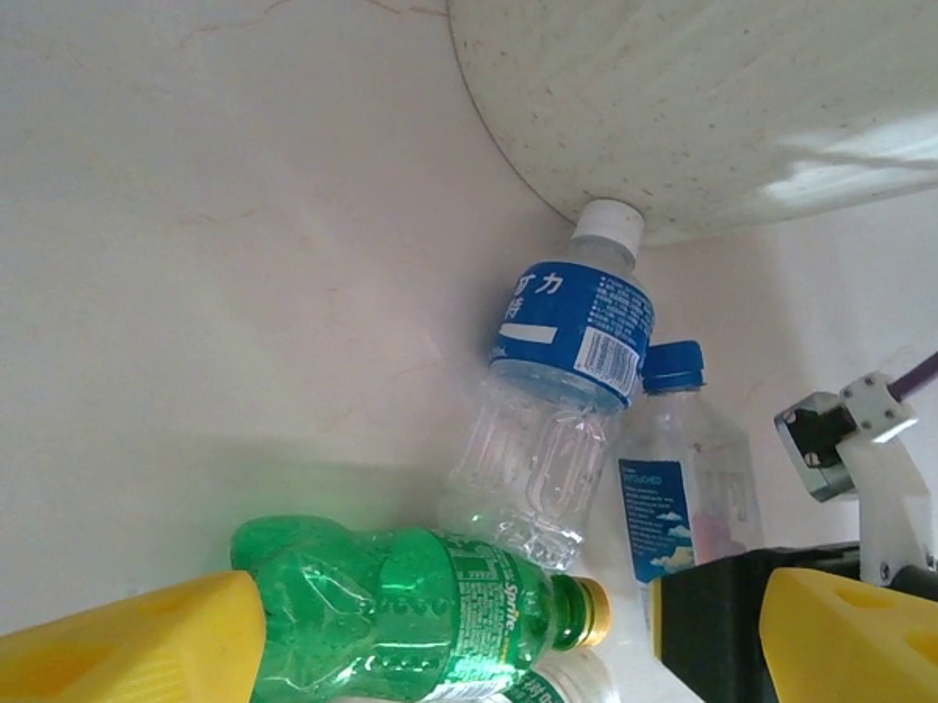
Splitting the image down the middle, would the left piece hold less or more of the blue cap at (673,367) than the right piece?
less
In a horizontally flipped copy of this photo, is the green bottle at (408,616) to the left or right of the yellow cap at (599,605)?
right
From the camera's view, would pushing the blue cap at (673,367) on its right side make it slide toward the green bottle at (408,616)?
yes
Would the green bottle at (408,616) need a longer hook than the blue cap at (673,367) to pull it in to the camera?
no
